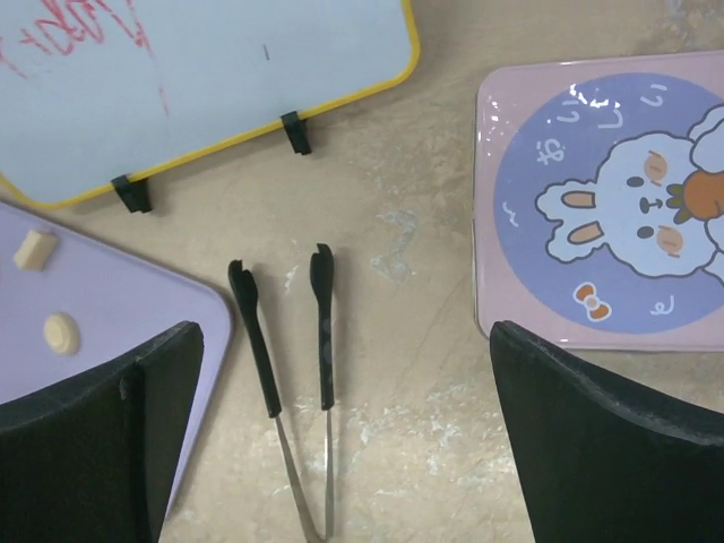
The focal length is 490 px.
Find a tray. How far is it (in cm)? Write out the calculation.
Pixel: (636, 149)
Opposite edges: (633, 58), (638, 348)
Apparent size = √((638 - 633)² + (348 - 58)²) = 290 px
Actual size ≈ 17.9 cm
Depth = focal length · actual size / apparent size = 490 · 17.9 / 290 = 30.2 cm
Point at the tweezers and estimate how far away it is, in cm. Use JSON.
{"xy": [322, 260], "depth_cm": 36.8}
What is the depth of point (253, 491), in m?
0.402
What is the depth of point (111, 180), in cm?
39.5
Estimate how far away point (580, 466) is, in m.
0.091
